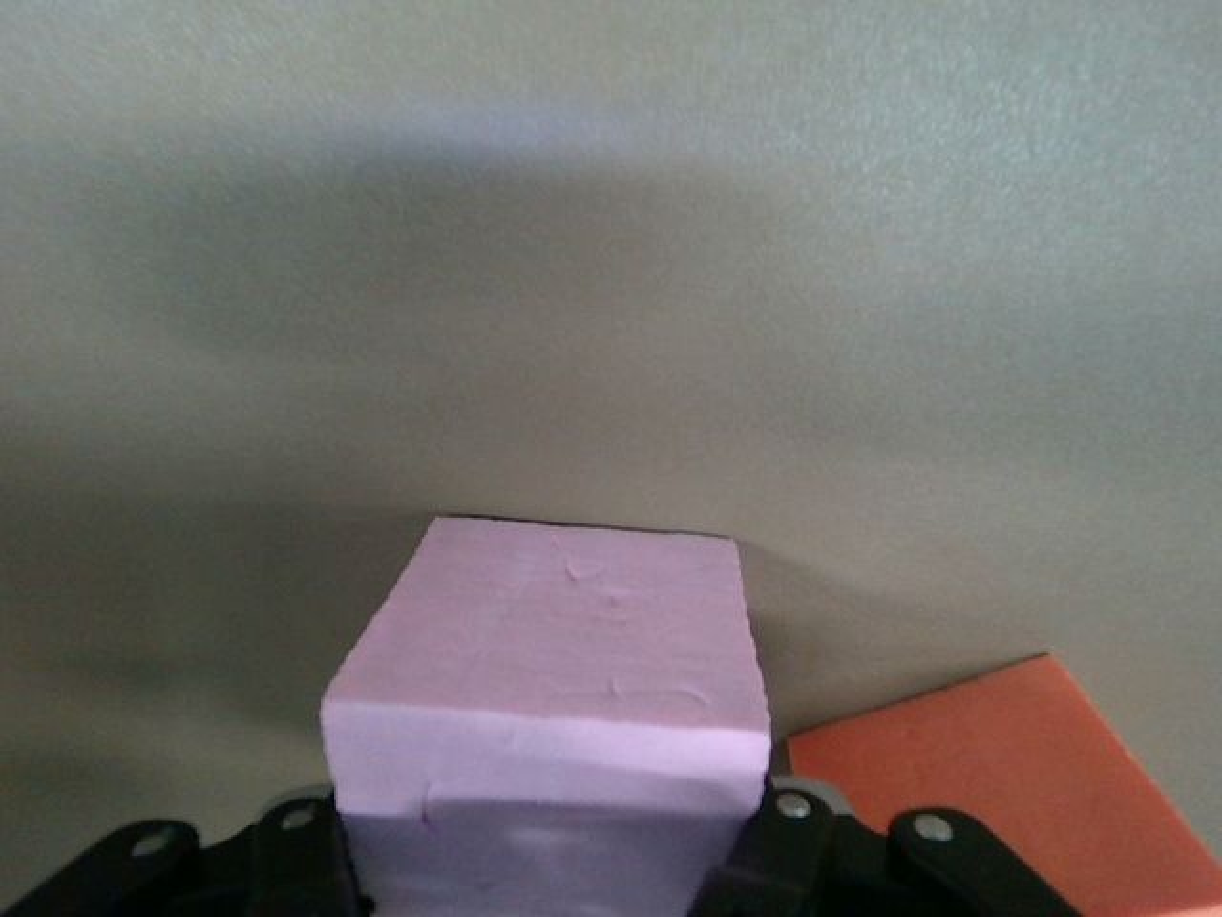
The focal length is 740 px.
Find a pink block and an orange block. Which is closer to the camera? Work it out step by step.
Pink block: at (545, 715), depth ≈ 9.6 cm
Orange block: at (1007, 746), depth ≈ 14.2 cm
Depths: 9.6 < 14.2
Closer: pink block
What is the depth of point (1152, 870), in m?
0.11
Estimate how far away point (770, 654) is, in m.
0.16
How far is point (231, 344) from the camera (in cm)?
14.5
